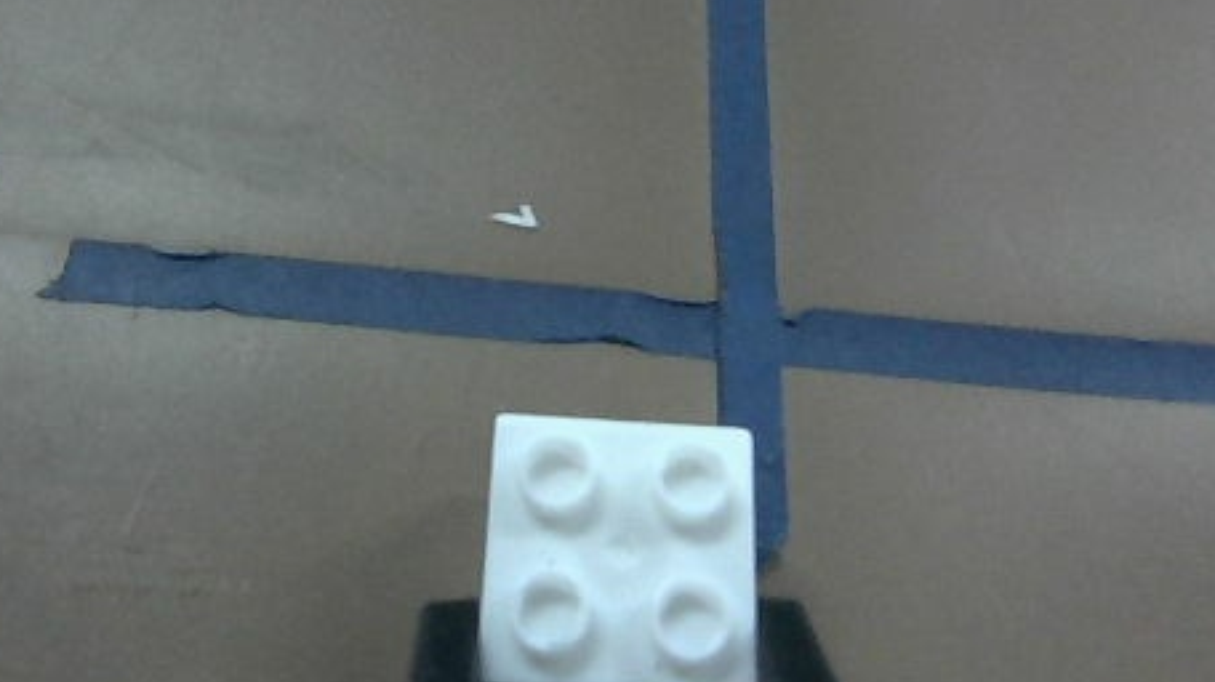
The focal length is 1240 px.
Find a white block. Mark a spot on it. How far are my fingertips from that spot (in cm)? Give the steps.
Where the fingertips would meet: pixel (610, 680), depth ~ 16.0 cm
White block: pixel (616, 606), depth ~ 14.2 cm
Forward = object depth - fingertip depth = 14.2 - 16.0 = -1.8 cm
Right of the fingertips ~ -0.1 cm
Down from the fingertips ~ -1.5 cm
Total distance = sqrt(forward**2 + right**2 + down**2) = sqrt((-1.8)**2 + (-0.1)**2 + (-1.5)**2) = 2.3 cm
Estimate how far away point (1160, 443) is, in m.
0.186
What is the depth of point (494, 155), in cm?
20.0
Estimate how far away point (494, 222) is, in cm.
19.4
